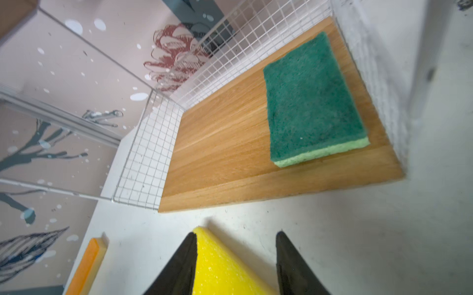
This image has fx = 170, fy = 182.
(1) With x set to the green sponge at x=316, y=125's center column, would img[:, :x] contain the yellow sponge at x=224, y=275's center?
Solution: yes
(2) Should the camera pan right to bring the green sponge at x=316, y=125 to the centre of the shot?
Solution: yes
